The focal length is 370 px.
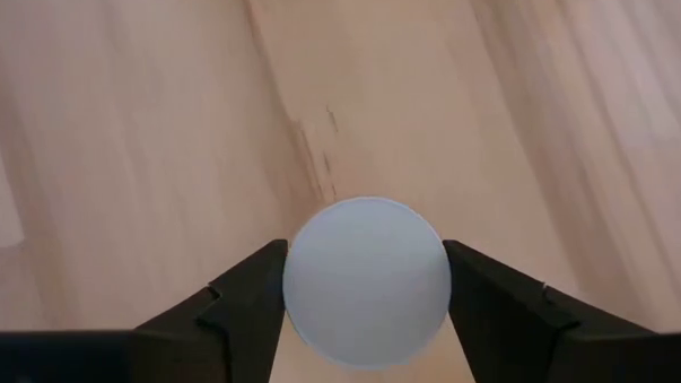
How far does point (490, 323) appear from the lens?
7.9 centimetres

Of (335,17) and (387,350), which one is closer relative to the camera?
(387,350)

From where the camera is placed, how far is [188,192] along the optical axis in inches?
6.90

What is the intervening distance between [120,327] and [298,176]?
0.108m

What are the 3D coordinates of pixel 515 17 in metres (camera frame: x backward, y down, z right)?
(-0.199, -0.095, 0.095)

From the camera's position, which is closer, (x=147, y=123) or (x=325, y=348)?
(x=325, y=348)

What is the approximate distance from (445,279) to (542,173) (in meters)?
0.127

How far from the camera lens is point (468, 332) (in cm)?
9.0

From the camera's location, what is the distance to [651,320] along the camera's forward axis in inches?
7.36

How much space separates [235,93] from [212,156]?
34 mm

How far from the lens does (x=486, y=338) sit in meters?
0.082

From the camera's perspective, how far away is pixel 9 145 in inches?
6.72

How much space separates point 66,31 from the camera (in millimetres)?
179

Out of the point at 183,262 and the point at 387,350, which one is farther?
the point at 183,262

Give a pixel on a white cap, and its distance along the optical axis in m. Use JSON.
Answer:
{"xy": [366, 281], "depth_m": 0.093}

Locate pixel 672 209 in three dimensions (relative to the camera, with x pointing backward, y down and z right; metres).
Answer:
(-0.194, 0.010, 0.175)

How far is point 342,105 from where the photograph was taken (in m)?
0.186

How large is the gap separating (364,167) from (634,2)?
7.08 inches
